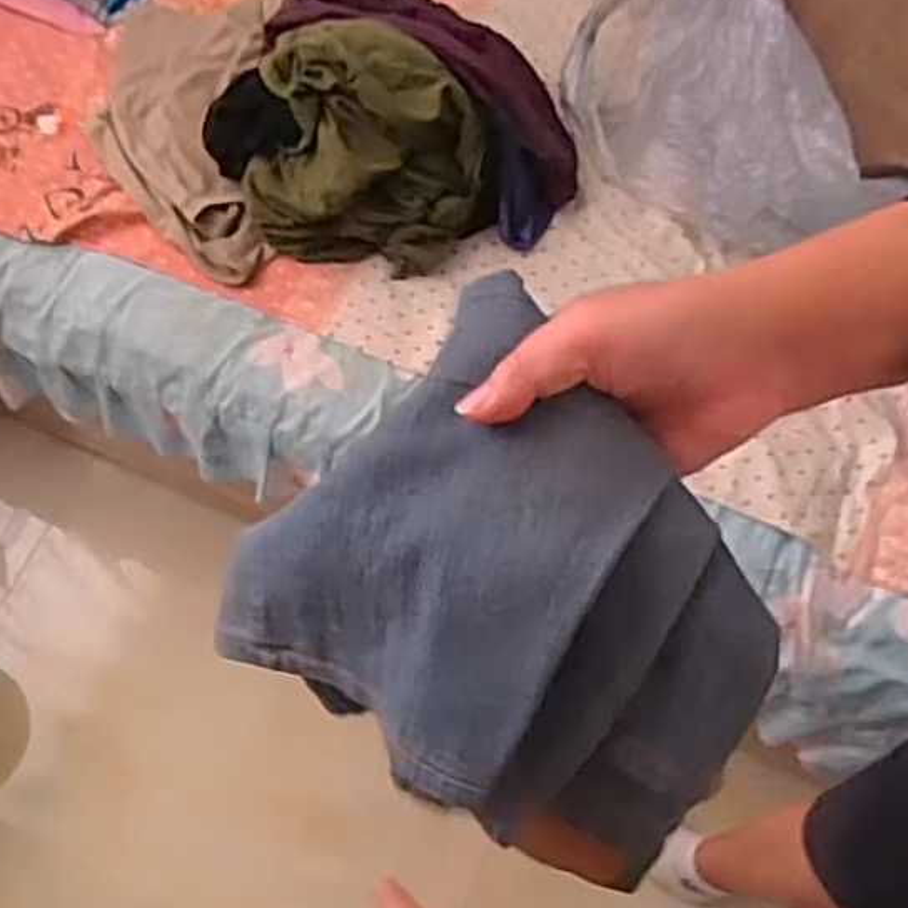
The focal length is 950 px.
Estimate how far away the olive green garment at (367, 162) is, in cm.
110.5
